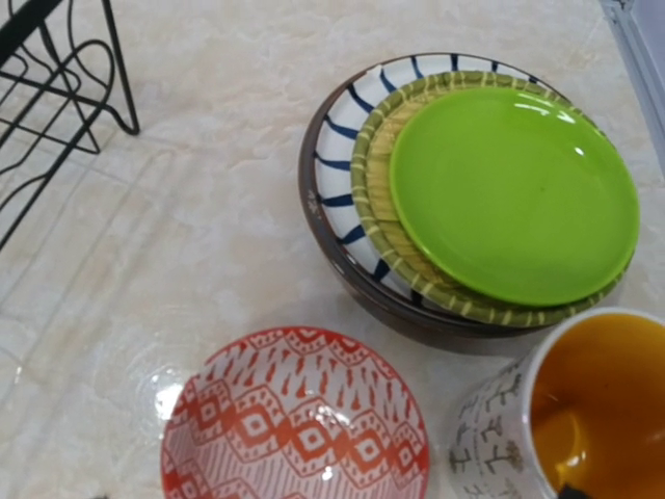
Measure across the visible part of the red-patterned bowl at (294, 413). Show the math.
True size: about 10.9 cm
Opposite edges: (174, 413), (419, 413)
Apparent size = 419 - 174 = 245 px
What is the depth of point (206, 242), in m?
0.324
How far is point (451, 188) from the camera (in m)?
0.302
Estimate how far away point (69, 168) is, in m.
0.346
